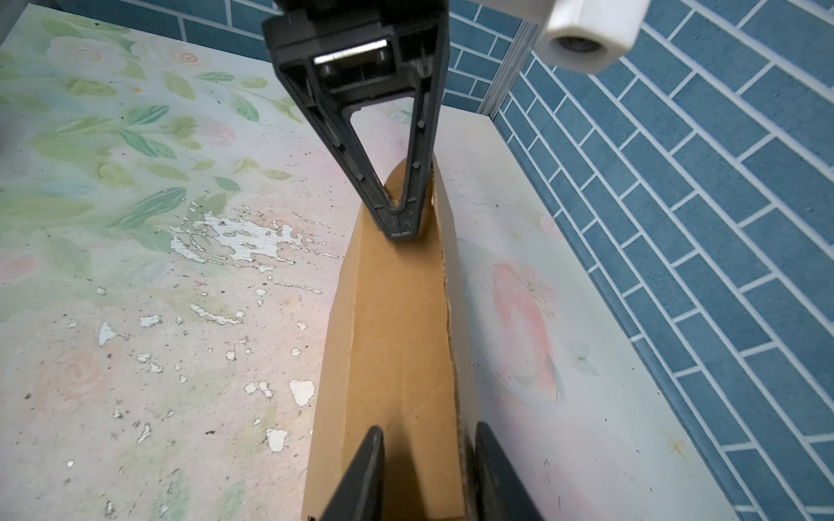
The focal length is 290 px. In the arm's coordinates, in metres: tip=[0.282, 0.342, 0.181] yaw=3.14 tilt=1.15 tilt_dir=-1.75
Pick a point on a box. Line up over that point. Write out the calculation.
Box: pixel (398, 382)
Spot straight below the gripper: (407, 447)
Gap right in the picture ≈ -0.003 m
Gap up in the picture ≈ 0.022 m
Picture right, in the arm's axes = (cos(yaw), sin(yaw)) = (cos(3.14), sin(3.14)) = (-1.000, 0.002)
Picture up, in the arm's axes = (-sin(yaw), cos(yaw)) = (-0.002, -1.000)
Move = gap right × picture right + gap up × picture up = -0.003 × (-1.000, 0.002) + 0.022 × (-0.002, -1.000) = (0.003, -0.022) m
Target = tip + move = (0.282, 0.342) + (0.003, -0.022) = (0.285, 0.320) m
Length of the move = √(0.003² + (-0.022)²) = 0.022 m
Lined up to begin with (within 0.02 m)? 0.022 ≥ 0.02, so no
